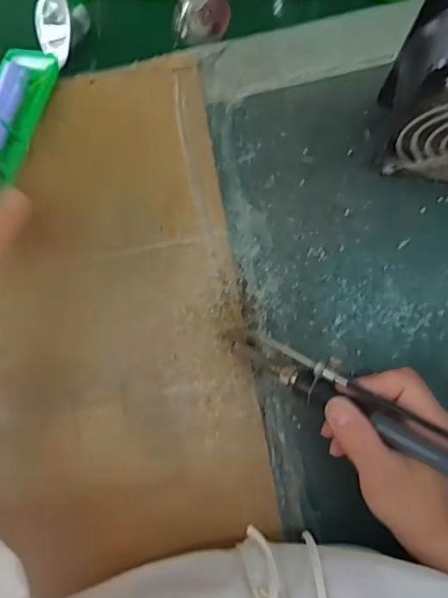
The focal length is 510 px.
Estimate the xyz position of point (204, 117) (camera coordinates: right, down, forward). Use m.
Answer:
(-0.015, -0.132, 0.389)

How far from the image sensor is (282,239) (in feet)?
1.265

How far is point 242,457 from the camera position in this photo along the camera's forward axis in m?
0.360

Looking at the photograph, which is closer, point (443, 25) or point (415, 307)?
point (443, 25)

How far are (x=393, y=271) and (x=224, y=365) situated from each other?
0.141m

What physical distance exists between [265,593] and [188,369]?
0.529 ft

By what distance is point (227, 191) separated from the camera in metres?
0.389

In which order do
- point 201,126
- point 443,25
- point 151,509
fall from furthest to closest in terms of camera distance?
point 201,126, point 151,509, point 443,25

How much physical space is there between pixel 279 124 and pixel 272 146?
1.6 centimetres

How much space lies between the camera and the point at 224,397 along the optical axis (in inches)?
14.62

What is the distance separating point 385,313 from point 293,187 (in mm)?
115

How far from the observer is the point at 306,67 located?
39.0 centimetres

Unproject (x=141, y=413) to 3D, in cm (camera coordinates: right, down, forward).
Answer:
(-6.2, 8.6, 37.4)

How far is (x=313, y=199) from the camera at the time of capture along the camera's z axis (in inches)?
15.21

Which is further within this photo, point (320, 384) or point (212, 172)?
point (212, 172)

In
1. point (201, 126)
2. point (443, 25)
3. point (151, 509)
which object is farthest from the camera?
point (201, 126)

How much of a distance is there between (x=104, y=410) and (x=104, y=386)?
0.69 inches

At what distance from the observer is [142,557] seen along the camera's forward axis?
0.339m

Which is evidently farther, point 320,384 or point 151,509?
point 151,509

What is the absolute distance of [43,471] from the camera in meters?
0.363

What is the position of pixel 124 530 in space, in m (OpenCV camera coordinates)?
(-0.071, 0.164, 0.346)

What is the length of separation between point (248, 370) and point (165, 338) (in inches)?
2.61

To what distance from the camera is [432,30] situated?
0.941ft
